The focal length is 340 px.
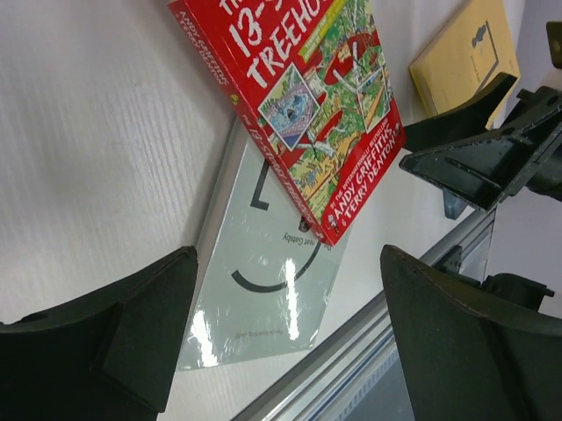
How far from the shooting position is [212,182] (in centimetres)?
22.6

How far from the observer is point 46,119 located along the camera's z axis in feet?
0.51

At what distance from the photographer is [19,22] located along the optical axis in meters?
0.14

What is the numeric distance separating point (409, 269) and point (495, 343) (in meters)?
0.05

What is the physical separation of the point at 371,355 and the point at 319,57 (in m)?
0.41

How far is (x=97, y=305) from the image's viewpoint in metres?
0.08

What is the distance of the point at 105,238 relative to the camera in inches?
7.33

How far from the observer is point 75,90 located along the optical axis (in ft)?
0.52

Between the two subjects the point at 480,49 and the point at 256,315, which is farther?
the point at 480,49

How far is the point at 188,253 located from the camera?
13.8 cm

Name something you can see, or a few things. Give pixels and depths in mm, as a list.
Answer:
- red book [299, 114]: 218 mm

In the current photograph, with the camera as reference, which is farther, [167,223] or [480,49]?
[480,49]

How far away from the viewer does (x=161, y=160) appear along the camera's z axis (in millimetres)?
197

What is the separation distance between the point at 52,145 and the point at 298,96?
0.14 m

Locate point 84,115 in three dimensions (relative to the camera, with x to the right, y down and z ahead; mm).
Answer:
(-98, -47, 165)

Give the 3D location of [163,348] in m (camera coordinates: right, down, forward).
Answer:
(-0.040, 0.045, 0.111)

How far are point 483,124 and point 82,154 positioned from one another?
345mm

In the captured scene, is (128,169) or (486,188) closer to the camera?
(128,169)
